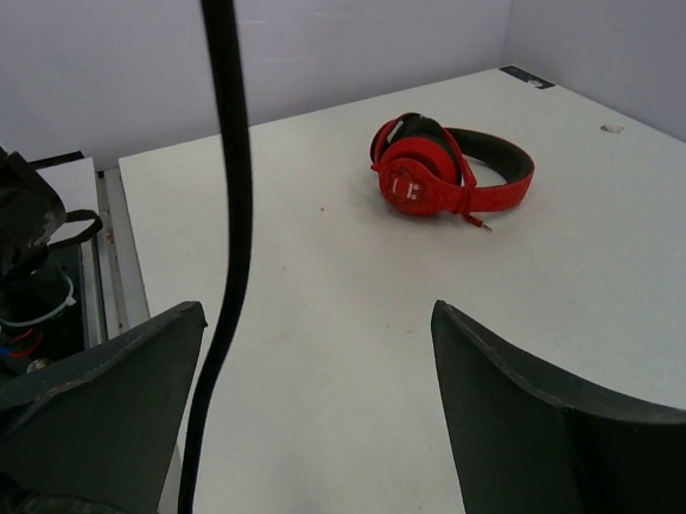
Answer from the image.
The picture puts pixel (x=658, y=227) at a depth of 49.6 cm.
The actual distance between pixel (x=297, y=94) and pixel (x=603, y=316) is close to 54.9 cm.
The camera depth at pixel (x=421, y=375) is 37.0 cm.
